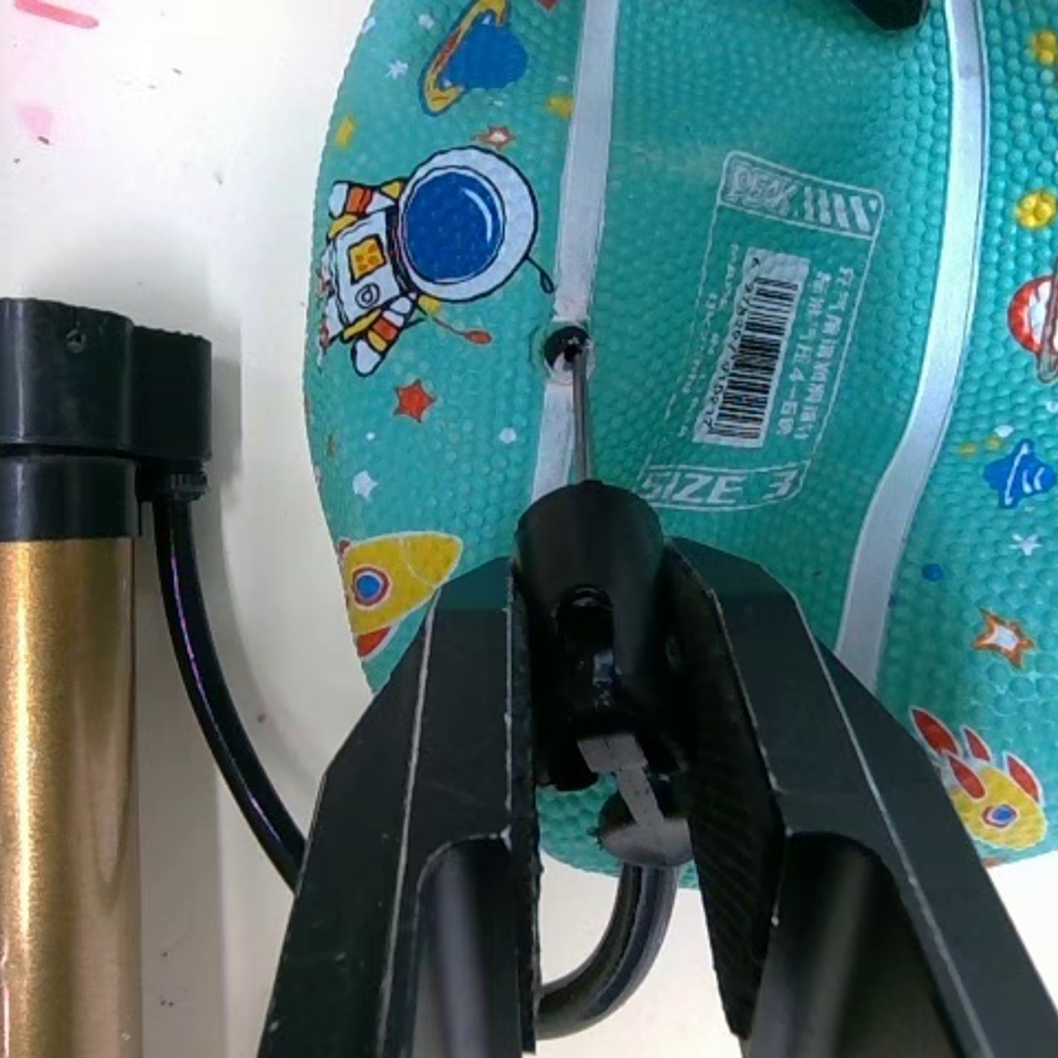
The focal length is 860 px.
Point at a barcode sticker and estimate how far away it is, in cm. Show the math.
Location: (737, 406)
Edges: (727, 446), (775, 251)
Apparent size = sqrt((775 - 727)**2 + (446 - 251)**2) = 201 px
Actual size ~ 2.9 cm
Depth = focal length * actual size / apparent size = 860 * 2.9 / 201 = 12.4 cm
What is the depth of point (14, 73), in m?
0.156
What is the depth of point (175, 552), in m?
0.153
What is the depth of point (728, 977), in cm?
7.1
